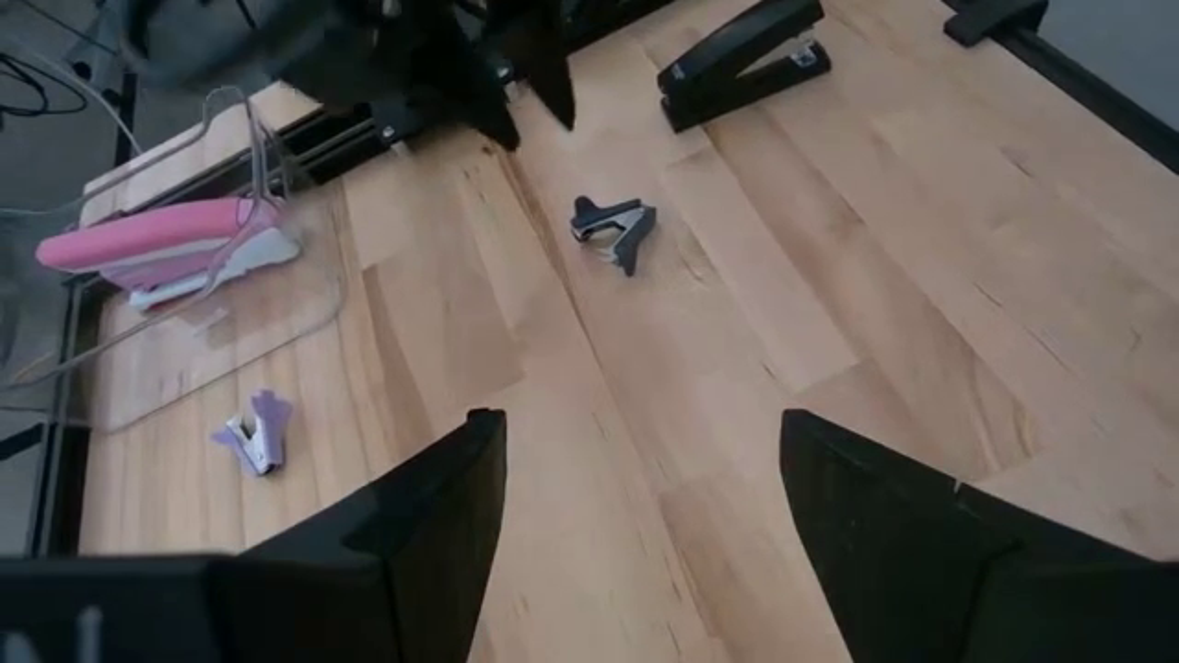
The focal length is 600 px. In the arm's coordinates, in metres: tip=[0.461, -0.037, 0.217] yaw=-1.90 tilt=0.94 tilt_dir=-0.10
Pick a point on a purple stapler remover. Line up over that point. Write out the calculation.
Purple stapler remover: at (255, 448)
Going straight down, the gripper lands at: (754, 606)
Error right in the image ≈ -0.309 m
Error up in the image ≈ 0.107 m
Image right, in the arm's axes = (cos(yaw), sin(yaw)) = (cos(-1.90), sin(-1.90)) = (-0.323, -0.946)
Image up, in the arm's axes = (-sin(yaw), cos(yaw)) = (0.946, -0.323)
Move = error right × image right + error up × image up = -0.309 × (-0.323, -0.946) + 0.107 × (0.946, -0.323) = (0.201, 0.258) m
Target = tip + move = (0.461, -0.037) + (0.201, 0.258) = (0.662, 0.221) m
Distance to move = √(0.201² + 0.258²) = 0.327 m
Lined up to begin with (within 0.02 m)? 0.327 ≥ 0.02, so no
